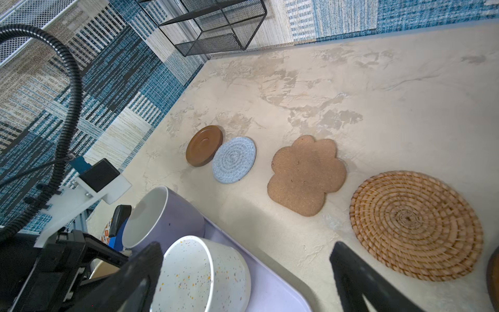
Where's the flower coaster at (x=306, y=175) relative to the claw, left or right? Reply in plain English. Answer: To center on the flower coaster at (x=306, y=175), the arm must translate right.
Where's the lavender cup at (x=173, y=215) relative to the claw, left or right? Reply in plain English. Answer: To center on the lavender cup at (x=173, y=215), the arm must translate left.
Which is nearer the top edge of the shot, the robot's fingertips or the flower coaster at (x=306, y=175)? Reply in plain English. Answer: The flower coaster at (x=306, y=175) is nearer the top of the shot than the robot's fingertips.
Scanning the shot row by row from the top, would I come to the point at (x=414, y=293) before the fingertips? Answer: No.
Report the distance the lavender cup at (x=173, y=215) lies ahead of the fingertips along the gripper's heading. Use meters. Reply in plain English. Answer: Only counting the approach direction, the lavender cup at (x=173, y=215) is forward of the fingertip plane by 0.131 m.
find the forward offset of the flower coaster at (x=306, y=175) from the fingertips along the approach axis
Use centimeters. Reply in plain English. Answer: The flower coaster at (x=306, y=175) lies ahead of the gripper tips, along the gripper axis, by 16.6 cm.
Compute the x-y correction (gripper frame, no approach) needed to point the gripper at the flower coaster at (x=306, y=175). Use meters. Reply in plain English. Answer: Aligning the claw with the flower coaster at (x=306, y=175) in the gripper's frame takes 0.095 m right and 0.063 m down.
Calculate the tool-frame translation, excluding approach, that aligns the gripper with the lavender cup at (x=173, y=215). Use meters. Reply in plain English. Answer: Aligning the claw with the lavender cup at (x=173, y=215) in the tool frame takes 0.105 m left and 0.104 m down.
